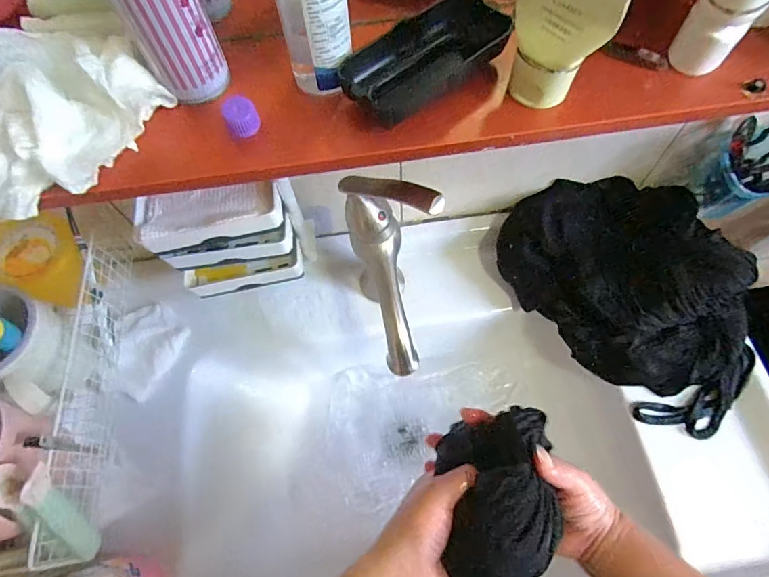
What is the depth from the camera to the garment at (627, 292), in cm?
48.8
